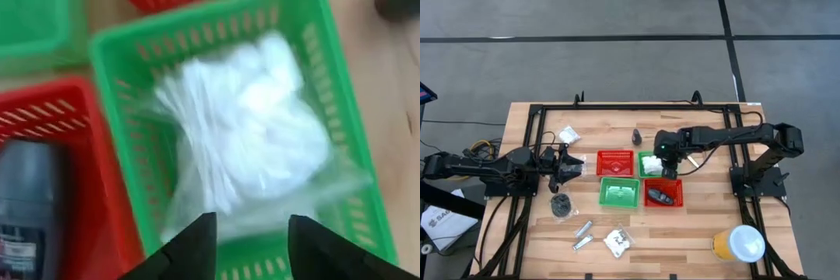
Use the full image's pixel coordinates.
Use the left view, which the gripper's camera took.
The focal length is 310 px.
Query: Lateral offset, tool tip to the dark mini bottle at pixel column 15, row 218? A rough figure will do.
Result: Roughly 12 cm to the left for the dark mini bottle at pixel column 15, row 218.
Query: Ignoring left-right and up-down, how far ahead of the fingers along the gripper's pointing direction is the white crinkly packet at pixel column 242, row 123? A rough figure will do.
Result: 5 cm ahead.
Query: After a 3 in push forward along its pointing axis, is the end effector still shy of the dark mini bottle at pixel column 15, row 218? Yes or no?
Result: No.
